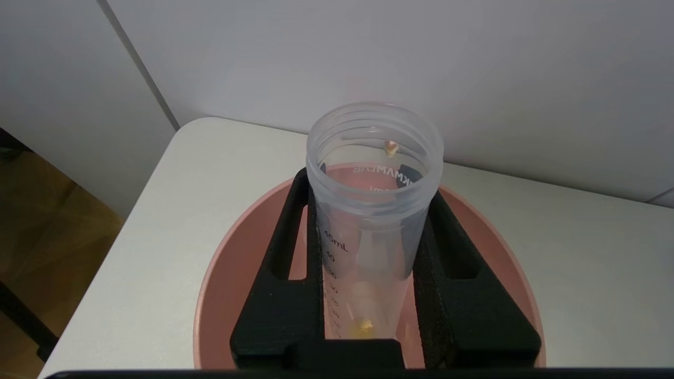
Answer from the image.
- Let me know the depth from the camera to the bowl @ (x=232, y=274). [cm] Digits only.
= 16.9
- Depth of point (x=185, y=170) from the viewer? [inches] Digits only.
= 10.5
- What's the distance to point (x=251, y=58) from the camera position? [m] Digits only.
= 0.219
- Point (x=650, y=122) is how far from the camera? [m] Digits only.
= 0.202
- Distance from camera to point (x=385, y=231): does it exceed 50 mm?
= Yes
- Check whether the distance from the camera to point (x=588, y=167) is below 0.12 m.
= No
